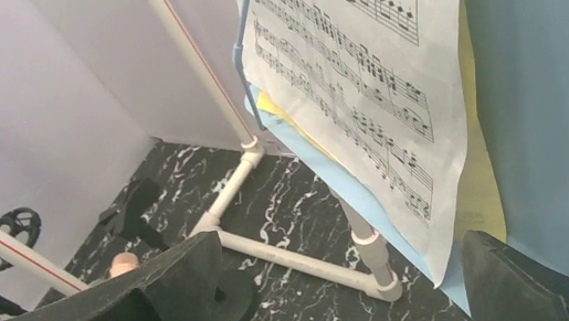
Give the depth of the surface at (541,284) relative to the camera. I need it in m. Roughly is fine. 0.09 m
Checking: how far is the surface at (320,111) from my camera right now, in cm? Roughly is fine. 26 cm
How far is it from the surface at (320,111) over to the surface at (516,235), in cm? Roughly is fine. 12 cm
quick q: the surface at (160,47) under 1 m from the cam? yes
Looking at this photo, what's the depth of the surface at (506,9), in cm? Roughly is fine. 12 cm
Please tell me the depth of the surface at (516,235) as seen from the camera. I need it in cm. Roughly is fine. 17 cm
